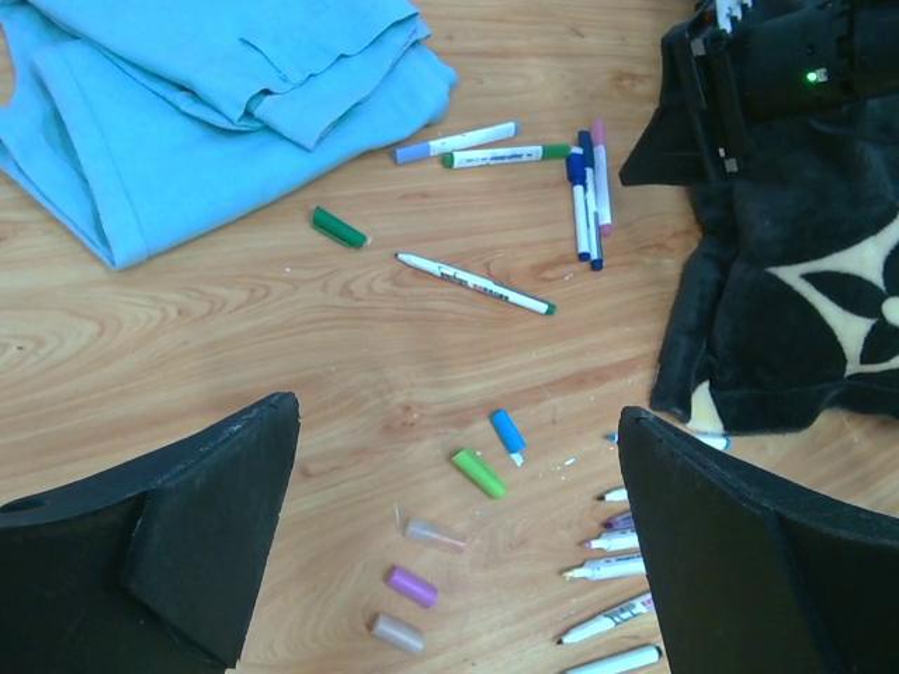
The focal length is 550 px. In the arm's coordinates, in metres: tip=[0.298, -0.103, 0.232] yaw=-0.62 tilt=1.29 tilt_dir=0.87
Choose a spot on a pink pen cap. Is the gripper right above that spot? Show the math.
Pink pen cap: pixel (403, 582)
Spot straight below the gripper: (355, 501)
Gap right in the image ≈ 0.032 m
Gap up in the image ≈ -0.046 m
Image right, in the arm's axes = (cos(yaw), sin(yaw)) = (cos(-0.62), sin(-0.62)) = (0.814, -0.581)
Image up, in the arm's axes = (-sin(yaw), cos(yaw)) = (0.581, 0.814)
Move = gap right × image right + gap up × image up = 0.032 × (0.814, -0.581) + (-0.046) × (0.581, 0.814) = (-0.001, -0.056) m
New position = tip + move = (0.298, -0.103) + (-0.001, -0.056) = (0.297, -0.159) m
Length of the move = √((-0.001)² + (-0.056)²) = 0.056 m
Lined up (within 0.02 m)? 0.056 ≥ 0.02, so no
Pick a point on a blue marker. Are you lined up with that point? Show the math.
Blue marker: pixel (585, 141)
Spot straight below the gripper: (355, 501)
Gap right in the image ≈ 0.172 m
Gap up in the image ≈ 0.328 m
Image right, in the arm's axes = (cos(yaw), sin(yaw)) = (cos(-0.62), sin(-0.62)) = (0.814, -0.581)
Image up, in the arm's axes = (-sin(yaw), cos(yaw)) = (0.581, 0.814)
Move = gap right × image right + gap up × image up = 0.172 × (0.814, -0.581) + 0.328 × (0.581, 0.814) = (0.331, 0.167) m
New position = tip + move = (0.298, -0.103) + (0.331, 0.167) = (0.629, 0.064) m
Length of the move = √(0.331² + 0.167²) = 0.371 m
Lined up (within 0.02 m)? 0.371 ≥ 0.02, so no
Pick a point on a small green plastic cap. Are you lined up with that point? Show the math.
Small green plastic cap: pixel (551, 150)
Spot straight below the gripper: (355, 501)
Gap right in the image ≈ 0.138 m
Gap up in the image ≈ 0.307 m
Image right, in the arm's axes = (cos(yaw), sin(yaw)) = (cos(-0.62), sin(-0.62)) = (0.814, -0.581)
Image up, in the arm's axes = (-sin(yaw), cos(yaw)) = (0.581, 0.814)
Move = gap right × image right + gap up × image up = 0.138 × (0.814, -0.581) + 0.307 × (0.581, 0.814) = (0.291, 0.170) m
New position = tip + move = (0.298, -0.103) + (0.291, 0.170) = (0.589, 0.067) m
Length of the move = √(0.291² + 0.170²) = 0.337 m
Lined up (within 0.02 m)? 0.337 ≥ 0.02, so no
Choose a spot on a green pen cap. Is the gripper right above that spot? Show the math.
Green pen cap: pixel (467, 459)
Spot straight below the gripper: (355, 501)
Gap right in the image ≈ 0.069 m
Gap up in the image ≈ 0.031 m
Image right, in the arm's axes = (cos(yaw), sin(yaw)) = (cos(-0.62), sin(-0.62)) = (0.814, -0.581)
Image up, in the arm's axes = (-sin(yaw), cos(yaw)) = (0.581, 0.814)
Move = gap right × image right + gap up × image up = 0.069 × (0.814, -0.581) + 0.031 × (0.581, 0.814) = (0.074, -0.015) m
New position = tip + move = (0.298, -0.103) + (0.074, -0.015) = (0.372, -0.118) m
Length of the move = √(0.074² + (-0.015)²) = 0.076 m
Lined up (within 0.02 m)? 0.076 ≥ 0.02, so no
